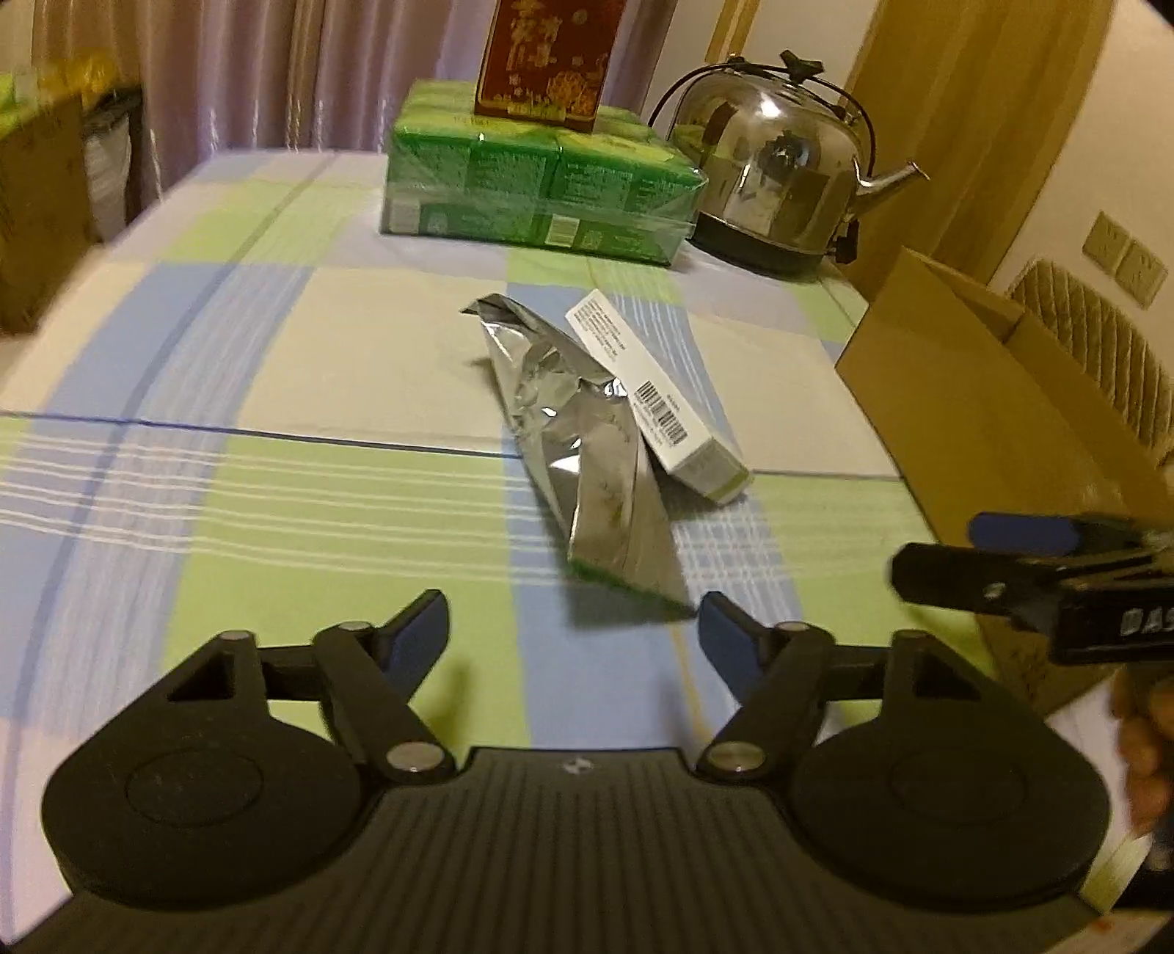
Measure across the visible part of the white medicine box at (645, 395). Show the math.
Real span: about 13.6 cm
Edge pixels: (569, 309), (736, 497)
Span in pixels = sqrt((736 - 569)^2 + (497 - 309)^2) = 251 px
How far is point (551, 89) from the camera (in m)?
0.378
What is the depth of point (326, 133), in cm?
109.0
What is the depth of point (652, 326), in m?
0.398
